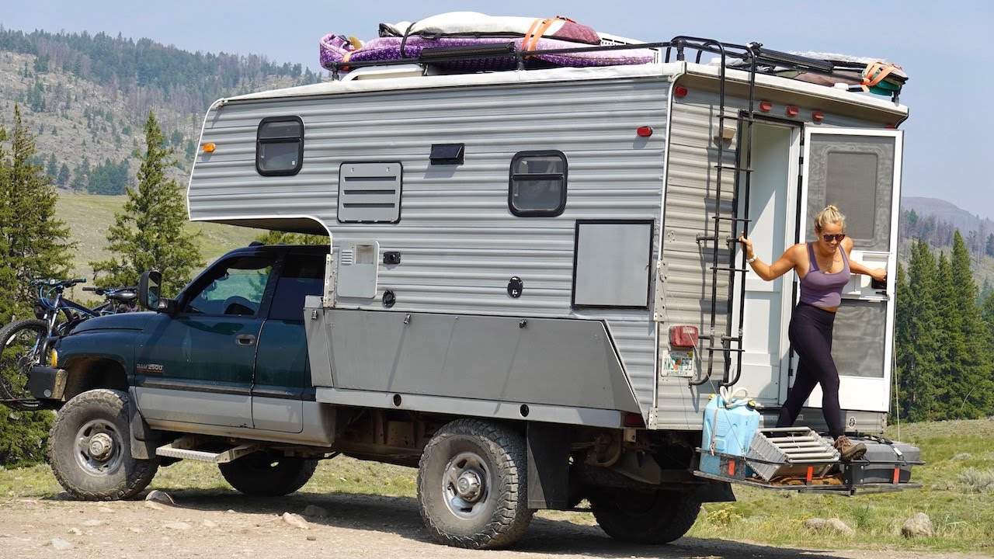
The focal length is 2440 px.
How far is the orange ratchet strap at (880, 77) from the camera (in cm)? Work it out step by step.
Edges: (860, 77), (905, 77)
Actual size ≈ 33.8 cm
Apparent size = 905 − 860 = 45 px
Depth = focal length × actual size ÷ apparent size = 2440 × 33.8 ÷ 45 = 1832.7 cm
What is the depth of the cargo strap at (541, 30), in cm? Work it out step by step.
Edges: (522, 50), (560, 17)
Actual size ≈ 37.0 cm
Apparent size = √((560 − 522)² + (50 − 17)²) = 50 px
Depth = focal length × actual size ÷ apparent size = 2440 × 37.0 ÷ 50 = 1805.6 cm
